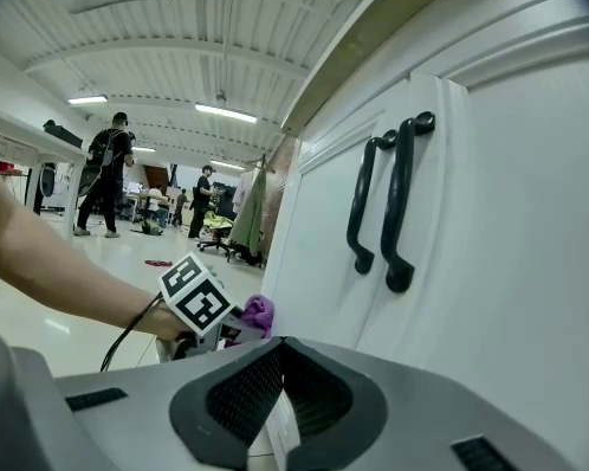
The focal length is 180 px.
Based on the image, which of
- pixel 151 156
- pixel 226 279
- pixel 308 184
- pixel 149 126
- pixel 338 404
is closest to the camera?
pixel 338 404

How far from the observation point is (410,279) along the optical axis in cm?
9.3

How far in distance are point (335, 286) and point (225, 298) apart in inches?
5.44

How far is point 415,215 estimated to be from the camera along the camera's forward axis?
10.1cm

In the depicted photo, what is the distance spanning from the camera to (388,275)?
0.105m

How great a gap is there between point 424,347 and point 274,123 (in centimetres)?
435.9

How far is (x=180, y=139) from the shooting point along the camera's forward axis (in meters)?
4.071

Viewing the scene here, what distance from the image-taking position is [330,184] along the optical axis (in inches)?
9.14

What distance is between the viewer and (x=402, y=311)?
0.309 feet

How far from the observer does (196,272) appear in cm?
19.4

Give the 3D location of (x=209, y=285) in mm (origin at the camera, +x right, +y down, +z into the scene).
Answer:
(-101, 59, 195)

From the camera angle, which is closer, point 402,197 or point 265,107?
point 402,197

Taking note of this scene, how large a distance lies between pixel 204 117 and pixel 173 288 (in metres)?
4.544

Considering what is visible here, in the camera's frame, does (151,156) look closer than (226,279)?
No

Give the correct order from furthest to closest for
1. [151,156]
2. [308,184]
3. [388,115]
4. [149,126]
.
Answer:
[151,156] → [149,126] → [308,184] → [388,115]

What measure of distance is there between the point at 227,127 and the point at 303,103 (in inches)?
171.74

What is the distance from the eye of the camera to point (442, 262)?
80mm

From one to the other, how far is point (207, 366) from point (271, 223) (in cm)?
266.3

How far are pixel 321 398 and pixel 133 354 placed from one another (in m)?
0.717

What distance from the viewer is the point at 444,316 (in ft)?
0.233

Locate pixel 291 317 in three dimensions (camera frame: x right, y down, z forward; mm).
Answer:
(-3, 116, 237)

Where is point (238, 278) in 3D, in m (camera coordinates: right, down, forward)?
(-0.530, 0.405, 1.604)

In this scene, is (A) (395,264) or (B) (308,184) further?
(B) (308,184)
